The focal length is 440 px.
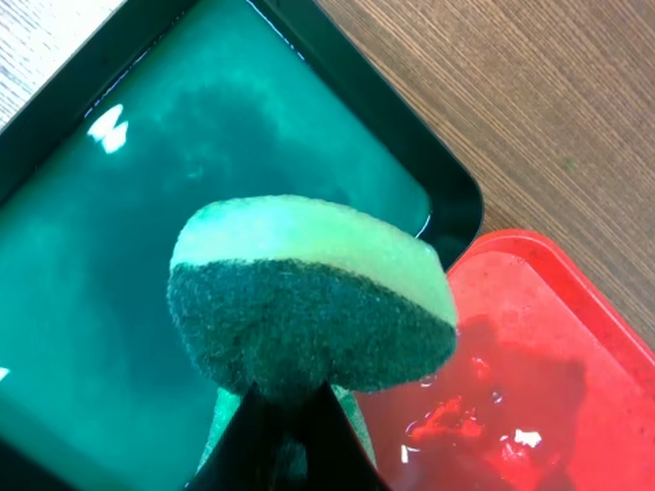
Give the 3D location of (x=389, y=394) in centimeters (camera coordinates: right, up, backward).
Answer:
(3.7, -9.0, -27.0)

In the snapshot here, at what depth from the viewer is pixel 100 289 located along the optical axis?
0.728 feet

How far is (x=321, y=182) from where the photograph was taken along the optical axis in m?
0.24

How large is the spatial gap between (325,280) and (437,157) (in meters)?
0.17

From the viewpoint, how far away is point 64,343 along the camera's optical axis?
0.22 m

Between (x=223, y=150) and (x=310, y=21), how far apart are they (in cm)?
7.6

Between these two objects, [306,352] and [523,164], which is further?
[523,164]

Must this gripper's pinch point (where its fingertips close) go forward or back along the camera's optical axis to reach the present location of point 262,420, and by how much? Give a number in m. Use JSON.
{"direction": "back", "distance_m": 0.020}

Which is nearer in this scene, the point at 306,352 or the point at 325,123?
the point at 306,352

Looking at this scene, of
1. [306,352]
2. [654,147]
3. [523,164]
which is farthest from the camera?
[654,147]

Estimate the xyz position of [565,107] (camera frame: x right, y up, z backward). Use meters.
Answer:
(0.144, 0.084, -0.279)

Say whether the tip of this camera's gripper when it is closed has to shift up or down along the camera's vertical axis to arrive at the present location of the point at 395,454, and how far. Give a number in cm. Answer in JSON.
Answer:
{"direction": "down", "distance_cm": 9.5}

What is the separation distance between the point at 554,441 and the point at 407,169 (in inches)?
8.18

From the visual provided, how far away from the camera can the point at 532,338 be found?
289mm

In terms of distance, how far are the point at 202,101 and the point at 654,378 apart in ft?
1.09

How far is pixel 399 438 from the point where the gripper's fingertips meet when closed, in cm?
20.6

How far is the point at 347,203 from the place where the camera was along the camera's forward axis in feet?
0.82

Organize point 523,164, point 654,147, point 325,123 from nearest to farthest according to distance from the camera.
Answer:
point 325,123
point 523,164
point 654,147

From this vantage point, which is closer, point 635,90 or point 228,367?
point 228,367

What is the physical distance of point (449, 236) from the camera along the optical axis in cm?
24.4

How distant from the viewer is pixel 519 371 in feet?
0.95

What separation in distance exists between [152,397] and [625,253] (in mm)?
308

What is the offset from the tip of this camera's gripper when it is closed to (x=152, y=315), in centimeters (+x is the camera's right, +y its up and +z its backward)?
(-8.5, -0.4, -13.5)

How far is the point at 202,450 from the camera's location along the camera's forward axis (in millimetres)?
245

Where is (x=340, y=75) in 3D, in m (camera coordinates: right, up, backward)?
(0.006, 0.088, -0.230)

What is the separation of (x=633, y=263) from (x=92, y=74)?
34.0 centimetres

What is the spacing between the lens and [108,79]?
0.21 metres
